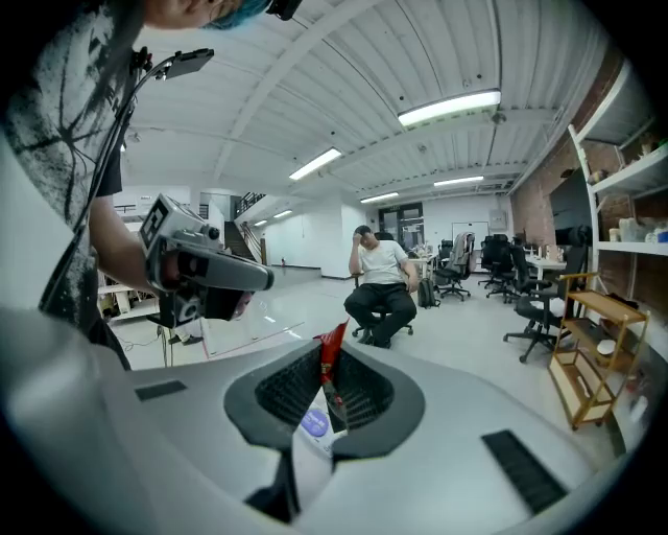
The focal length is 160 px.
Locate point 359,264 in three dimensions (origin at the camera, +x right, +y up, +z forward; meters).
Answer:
(0.292, -0.012, 1.670)

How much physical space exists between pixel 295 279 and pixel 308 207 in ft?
8.304

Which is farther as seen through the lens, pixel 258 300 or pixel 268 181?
pixel 268 181

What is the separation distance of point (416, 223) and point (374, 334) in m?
4.813

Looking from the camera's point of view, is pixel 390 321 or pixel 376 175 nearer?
pixel 390 321

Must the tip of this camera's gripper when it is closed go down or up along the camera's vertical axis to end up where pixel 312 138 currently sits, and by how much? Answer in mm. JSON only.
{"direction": "up", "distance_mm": 2154}

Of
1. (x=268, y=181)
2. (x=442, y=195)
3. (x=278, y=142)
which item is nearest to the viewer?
(x=278, y=142)

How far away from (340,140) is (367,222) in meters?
3.440

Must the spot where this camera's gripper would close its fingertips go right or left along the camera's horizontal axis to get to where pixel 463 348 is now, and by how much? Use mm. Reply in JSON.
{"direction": "right", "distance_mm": 1289}

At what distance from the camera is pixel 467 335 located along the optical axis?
1331 mm

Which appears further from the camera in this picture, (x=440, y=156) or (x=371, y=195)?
(x=371, y=195)

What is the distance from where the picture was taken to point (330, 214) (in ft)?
15.766

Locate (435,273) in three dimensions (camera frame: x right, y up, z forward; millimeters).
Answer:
(2116, -194, 2877)

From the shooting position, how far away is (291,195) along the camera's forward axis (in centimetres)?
416.2

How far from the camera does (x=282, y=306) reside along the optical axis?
274.2cm

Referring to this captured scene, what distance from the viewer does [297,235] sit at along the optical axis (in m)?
5.788

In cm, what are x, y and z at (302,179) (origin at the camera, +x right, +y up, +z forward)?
(-75.8, 212.3, 363.2)

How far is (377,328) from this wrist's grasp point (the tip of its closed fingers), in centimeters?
143.7

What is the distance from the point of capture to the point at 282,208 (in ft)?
17.231

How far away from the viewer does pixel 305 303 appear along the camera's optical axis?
114.85 inches

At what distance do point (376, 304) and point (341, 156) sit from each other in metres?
2.940

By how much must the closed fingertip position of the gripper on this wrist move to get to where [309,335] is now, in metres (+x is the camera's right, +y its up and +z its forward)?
(-0.263, -0.796, 1.636)

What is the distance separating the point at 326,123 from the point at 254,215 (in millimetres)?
3961

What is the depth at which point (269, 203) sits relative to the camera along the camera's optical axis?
4.616m

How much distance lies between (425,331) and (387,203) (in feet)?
15.530

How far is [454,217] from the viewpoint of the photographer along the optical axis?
4132 mm

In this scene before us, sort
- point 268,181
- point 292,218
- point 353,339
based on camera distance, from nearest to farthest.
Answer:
point 353,339
point 268,181
point 292,218
